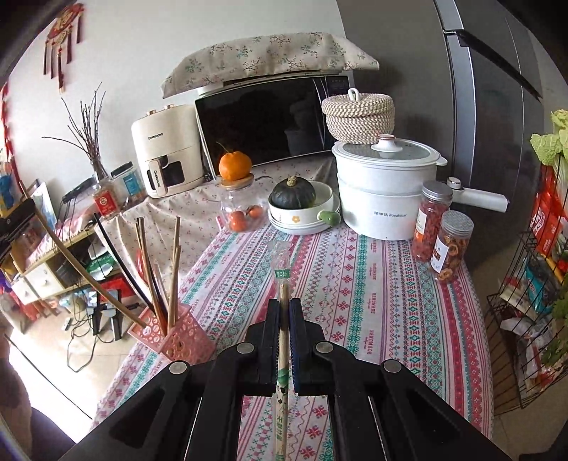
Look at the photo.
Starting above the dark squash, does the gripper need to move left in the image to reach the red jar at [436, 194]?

no

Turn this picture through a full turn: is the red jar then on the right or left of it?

right

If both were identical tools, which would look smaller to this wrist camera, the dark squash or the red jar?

the dark squash

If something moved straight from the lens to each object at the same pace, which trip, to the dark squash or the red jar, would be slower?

the dark squash

